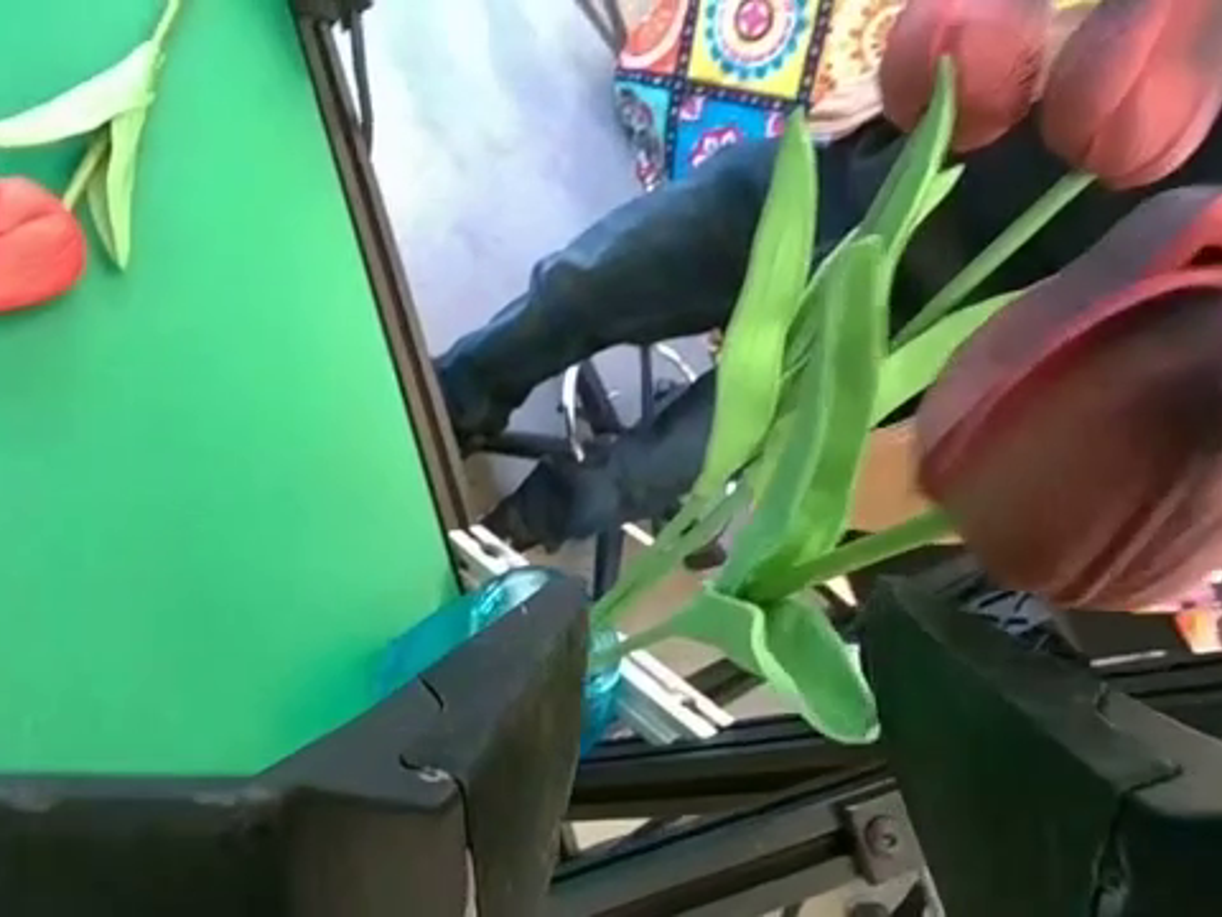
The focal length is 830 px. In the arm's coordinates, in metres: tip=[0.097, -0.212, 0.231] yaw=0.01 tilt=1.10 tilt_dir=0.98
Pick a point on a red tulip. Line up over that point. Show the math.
Red tulip: pixel (6, 233)
Going straight down, the gripper lands at: (93, 768)
Error right in the image: about -0.073 m
Error up in the image: about 0.156 m
Image right, in the arm's axes = (cos(yaw), sin(yaw)) = (cos(0.01), sin(0.01)) = (1.000, 0.010)
Image up, in the arm's axes = (-sin(yaw), cos(yaw)) = (-0.010, 1.000)
Move = error right * image right + error up * image up = -0.073 * (1.000, 0.010) + 0.156 * (-0.010, 1.000) = (-0.075, 0.155) m
Goal = tip + move = (0.097, -0.212) + (-0.075, 0.155) = (0.022, -0.057) m
Length of the move = sqrt((-0.075)^2 + 0.155^2) = 0.172 m
Lined up before moving (within 0.02 m)? 0.172 >= 0.02, so no
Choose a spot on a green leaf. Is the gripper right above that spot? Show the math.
Green leaf: pixel (115, 90)
Going straight down, the gripper lands at: (93, 768)
Error right in the image: about -0.062 m (measured in the arm's xy plane; from this camera angle, the point appears right of the landing spot)
Error up in the image: about 0.238 m
Image right, in the arm's axes = (cos(yaw), sin(yaw)) = (cos(0.01), sin(0.01)) = (1.000, 0.010)
Image up, in the arm's axes = (-sin(yaw), cos(yaw)) = (-0.010, 1.000)
Move = error right * image right + error up * image up = -0.062 * (1.000, 0.010) + 0.238 * (-0.010, 1.000) = (-0.064, 0.237) m
Goal = tip + move = (0.097, -0.212) + (-0.064, 0.237) = (0.033, 0.025) m
Length of the move = sqrt((-0.064)^2 + 0.237^2) = 0.245 m
Lined up (within 0.02 m)? 0.245 >= 0.02, so no
